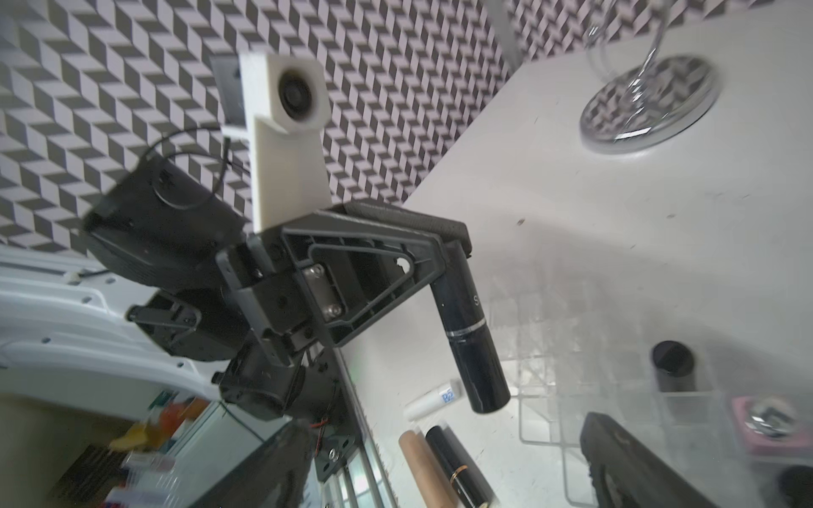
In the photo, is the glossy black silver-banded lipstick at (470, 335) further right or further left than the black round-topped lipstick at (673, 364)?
left
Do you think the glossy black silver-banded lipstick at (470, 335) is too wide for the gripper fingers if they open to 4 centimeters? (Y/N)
N
